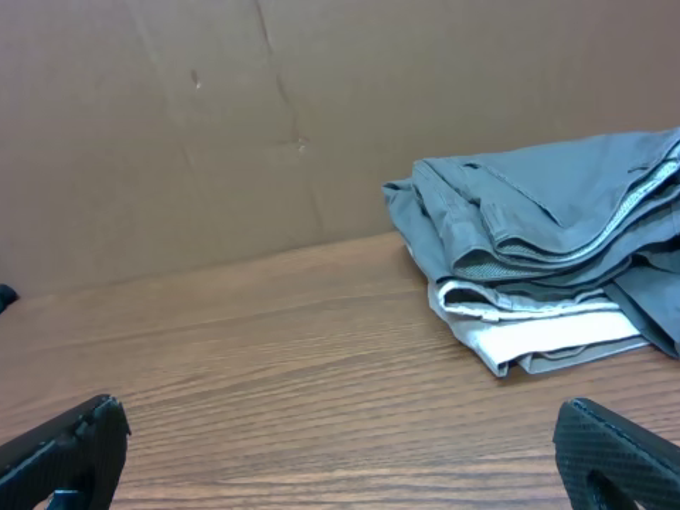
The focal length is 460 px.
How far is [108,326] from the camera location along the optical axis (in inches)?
23.03

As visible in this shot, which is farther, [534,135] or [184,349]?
[534,135]

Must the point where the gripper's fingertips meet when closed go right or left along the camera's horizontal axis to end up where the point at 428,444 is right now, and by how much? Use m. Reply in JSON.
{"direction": "right", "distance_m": 0.060}

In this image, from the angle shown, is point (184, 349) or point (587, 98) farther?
point (587, 98)

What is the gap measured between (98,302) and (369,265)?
15.64 inches

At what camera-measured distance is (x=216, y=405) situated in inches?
15.65

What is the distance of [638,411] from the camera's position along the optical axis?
296 mm

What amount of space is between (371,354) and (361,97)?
324mm

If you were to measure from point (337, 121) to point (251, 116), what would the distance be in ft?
0.361

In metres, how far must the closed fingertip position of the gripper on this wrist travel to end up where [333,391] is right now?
0.295

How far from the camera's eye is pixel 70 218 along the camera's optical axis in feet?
2.177

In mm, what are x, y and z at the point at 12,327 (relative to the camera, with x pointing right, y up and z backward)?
(-470, -104, -652)

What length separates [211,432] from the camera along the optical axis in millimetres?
370

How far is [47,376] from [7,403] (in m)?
0.043

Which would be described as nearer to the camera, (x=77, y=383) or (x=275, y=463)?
(x=275, y=463)

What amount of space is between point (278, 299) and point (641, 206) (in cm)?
37.0

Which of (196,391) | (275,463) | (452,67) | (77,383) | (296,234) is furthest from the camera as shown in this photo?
(296,234)

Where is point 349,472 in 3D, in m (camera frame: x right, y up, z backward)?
(0.006, -0.145, -0.307)

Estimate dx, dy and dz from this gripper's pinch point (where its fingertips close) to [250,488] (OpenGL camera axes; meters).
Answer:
(-0.061, -0.125, -0.219)

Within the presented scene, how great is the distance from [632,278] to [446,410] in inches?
6.73

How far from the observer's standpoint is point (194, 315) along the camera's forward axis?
55.8 cm

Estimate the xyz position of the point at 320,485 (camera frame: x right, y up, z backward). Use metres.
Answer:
(-0.013, -0.152, -0.303)

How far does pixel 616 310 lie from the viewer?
0.351 m

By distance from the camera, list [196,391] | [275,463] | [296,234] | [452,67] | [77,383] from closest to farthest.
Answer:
[275,463]
[196,391]
[77,383]
[452,67]
[296,234]

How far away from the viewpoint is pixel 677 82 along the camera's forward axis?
1.776 feet

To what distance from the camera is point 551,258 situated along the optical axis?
353 millimetres

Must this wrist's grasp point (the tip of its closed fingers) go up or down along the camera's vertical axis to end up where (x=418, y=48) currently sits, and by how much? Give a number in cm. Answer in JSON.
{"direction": "up", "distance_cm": 27.8}
